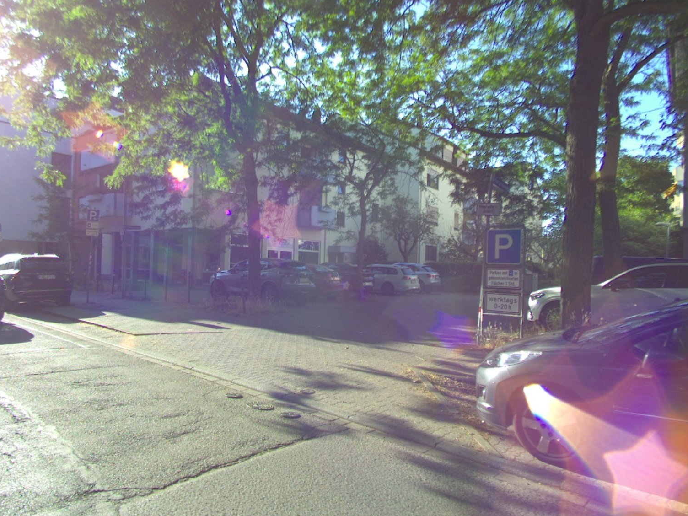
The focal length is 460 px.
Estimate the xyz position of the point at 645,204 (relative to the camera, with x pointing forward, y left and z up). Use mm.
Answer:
(15734, -9761, 1686)

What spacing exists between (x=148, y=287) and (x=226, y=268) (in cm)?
599

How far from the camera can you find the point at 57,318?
12.8 metres

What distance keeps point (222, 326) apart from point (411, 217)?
2441 cm

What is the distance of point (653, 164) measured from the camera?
15.4 meters

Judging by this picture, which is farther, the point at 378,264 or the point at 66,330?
the point at 378,264

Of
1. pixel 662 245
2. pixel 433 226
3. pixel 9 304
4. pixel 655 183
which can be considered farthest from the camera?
pixel 433 226

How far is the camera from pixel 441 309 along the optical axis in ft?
63.3

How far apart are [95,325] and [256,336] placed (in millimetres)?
4627

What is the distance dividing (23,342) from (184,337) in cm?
326

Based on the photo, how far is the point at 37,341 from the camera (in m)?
9.26

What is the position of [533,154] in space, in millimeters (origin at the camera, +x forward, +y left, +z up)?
(20161, -8027, 4267)

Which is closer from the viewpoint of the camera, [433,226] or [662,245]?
[662,245]

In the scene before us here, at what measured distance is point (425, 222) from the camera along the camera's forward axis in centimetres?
3164

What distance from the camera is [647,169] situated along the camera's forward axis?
1493 centimetres

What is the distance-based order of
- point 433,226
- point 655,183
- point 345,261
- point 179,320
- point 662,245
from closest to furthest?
1. point 179,320
2. point 655,183
3. point 662,245
4. point 345,261
5. point 433,226

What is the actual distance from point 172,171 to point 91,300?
827 centimetres

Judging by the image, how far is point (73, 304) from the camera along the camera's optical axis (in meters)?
17.6

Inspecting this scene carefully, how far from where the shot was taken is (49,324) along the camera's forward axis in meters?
12.3

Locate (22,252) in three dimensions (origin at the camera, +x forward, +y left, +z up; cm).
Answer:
(2973, 2215, 39)

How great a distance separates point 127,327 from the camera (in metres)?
11.5

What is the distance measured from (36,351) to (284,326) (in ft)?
18.6
